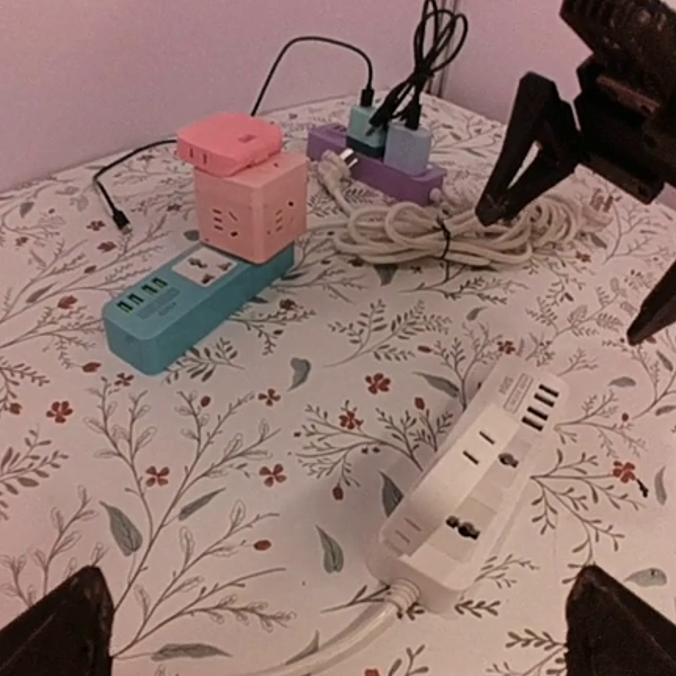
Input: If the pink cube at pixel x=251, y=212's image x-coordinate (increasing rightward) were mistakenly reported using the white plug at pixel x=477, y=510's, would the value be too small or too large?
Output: too large
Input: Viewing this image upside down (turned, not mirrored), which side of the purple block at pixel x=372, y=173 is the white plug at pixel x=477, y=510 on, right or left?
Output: left
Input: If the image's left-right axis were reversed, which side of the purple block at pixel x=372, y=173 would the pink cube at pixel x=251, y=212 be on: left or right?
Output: right
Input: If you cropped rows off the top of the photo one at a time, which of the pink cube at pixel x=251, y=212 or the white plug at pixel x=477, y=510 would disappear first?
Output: the pink cube
